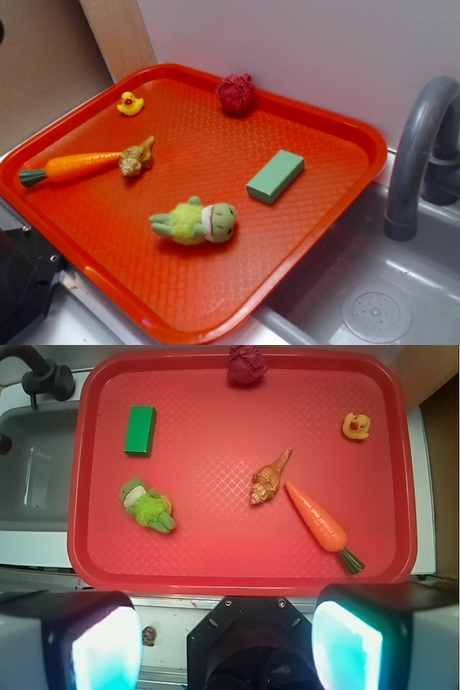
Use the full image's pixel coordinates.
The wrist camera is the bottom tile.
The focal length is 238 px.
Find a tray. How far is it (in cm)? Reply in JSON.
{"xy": [237, 568], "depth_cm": 27.1}
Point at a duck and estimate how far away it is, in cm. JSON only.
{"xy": [355, 426], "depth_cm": 27.5}
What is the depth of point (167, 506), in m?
0.266
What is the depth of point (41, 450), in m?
0.312
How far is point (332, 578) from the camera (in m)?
0.262
